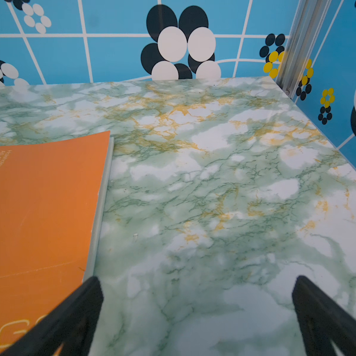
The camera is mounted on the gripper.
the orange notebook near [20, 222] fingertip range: 7.2 in
